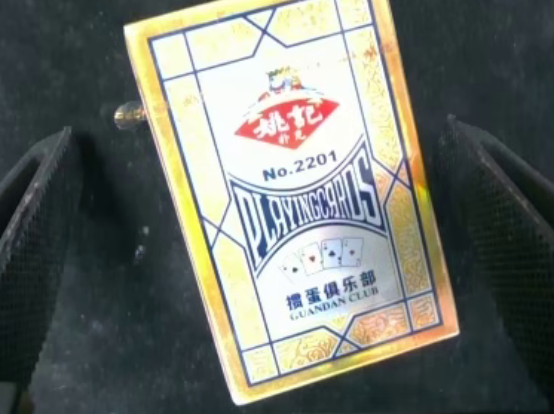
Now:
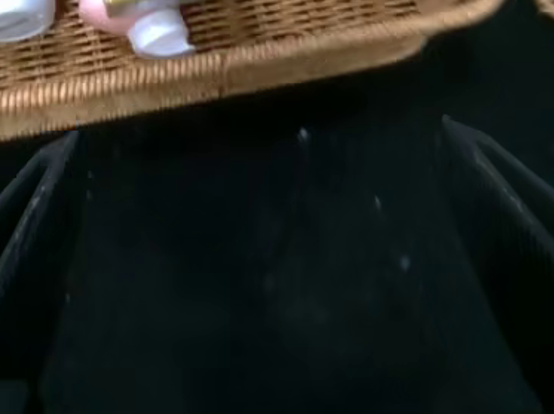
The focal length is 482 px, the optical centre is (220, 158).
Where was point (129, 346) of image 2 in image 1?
out of view
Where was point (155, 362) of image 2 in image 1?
out of view
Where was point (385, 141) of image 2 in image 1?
out of view
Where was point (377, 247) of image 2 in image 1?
out of view
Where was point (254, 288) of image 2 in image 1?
out of view
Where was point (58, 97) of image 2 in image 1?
out of view
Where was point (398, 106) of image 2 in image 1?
out of view
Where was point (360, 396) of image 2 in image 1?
out of view
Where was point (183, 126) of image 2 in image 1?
out of view
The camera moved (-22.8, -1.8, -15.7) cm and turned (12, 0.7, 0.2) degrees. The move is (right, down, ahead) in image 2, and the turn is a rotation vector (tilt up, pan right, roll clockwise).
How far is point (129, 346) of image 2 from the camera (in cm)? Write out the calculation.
In image 1: out of view, so can't triangulate
Estimated depth ≈ 24.0 cm
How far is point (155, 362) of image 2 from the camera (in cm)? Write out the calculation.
In image 1: out of view, so can't triangulate
Estimated depth ≈ 24.1 cm
